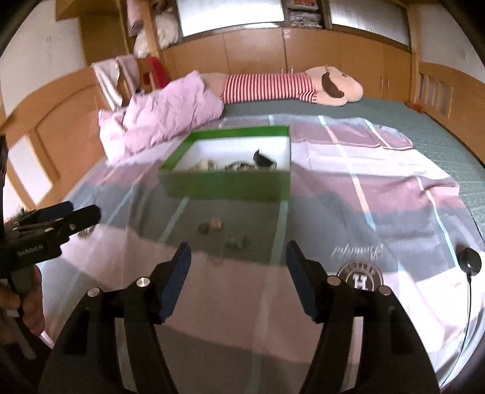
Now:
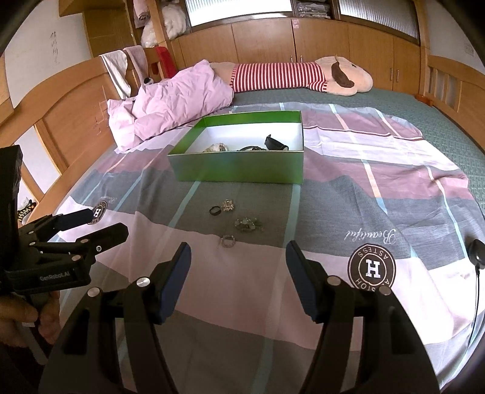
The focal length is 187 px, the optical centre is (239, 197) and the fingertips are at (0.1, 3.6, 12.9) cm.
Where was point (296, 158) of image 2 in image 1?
[283, 176]
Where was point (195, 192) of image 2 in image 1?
[185, 208]
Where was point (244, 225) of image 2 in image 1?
[232, 243]
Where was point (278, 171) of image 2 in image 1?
[266, 188]
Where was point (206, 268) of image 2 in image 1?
[195, 285]
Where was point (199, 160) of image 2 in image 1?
[188, 176]
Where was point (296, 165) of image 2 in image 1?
[283, 182]
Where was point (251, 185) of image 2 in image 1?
[239, 202]
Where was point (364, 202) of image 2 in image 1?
[352, 217]
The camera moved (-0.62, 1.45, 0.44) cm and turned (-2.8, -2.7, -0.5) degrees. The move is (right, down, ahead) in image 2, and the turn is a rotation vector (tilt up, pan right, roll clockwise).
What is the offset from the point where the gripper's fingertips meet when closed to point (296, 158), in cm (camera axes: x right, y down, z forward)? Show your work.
Same point in image 1: (283, 176)
Lens distortion: small
Corrected for the turn = (283, 176) rotated by (2.8, 2.7, 0.5) degrees = (293, 167)
Shift in y = 167 - 158 = 9 px, too small to triangulate
Depth by eye ≈ 29.7 cm
Right of the camera ≈ 9.4 cm
Down from the camera ≈ -6.4 cm
Offset = (right, down, depth) - fingertips = (9.4, -6.4, 29.7) - (0.1, 3.6, 12.9) = (9.3, -10.0, 16.8) cm
Is that point where the fingertips would close? no
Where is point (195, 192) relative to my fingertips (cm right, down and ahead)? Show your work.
Same point in image 1: (185, 208)
Lens distortion: small
Corrected for the turn = (185, 208) rotated by (2.8, 2.7, 0.5) degrees = (194, 198)
Shift in y = 198 - 192 = 6 px, too small to triangulate
Depth by eye ≈ 37.5 cm
Right of the camera ≈ -9.0 cm
Down from the camera ≈ -1.0 cm
Offset = (right, down, depth) - fingertips = (-9.0, -1.0, 37.5) - (0.1, 3.6, 12.9) = (-9.1, -4.6, 24.6) cm
Is that point where the fingertips would close? no
